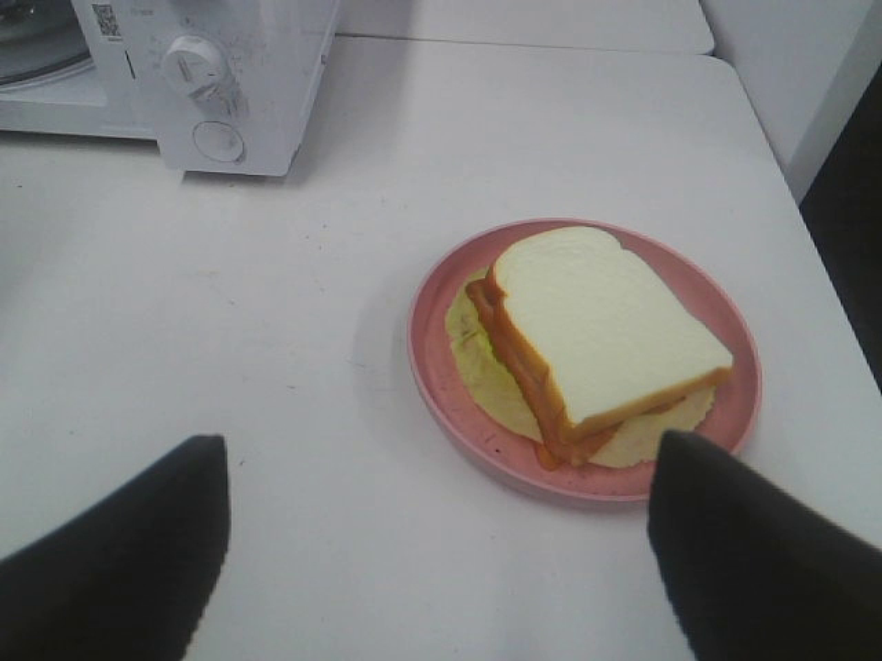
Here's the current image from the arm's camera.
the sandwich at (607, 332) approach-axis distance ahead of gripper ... 25 cm.
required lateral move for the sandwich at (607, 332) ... Right.
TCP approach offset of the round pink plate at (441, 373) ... 27 cm.
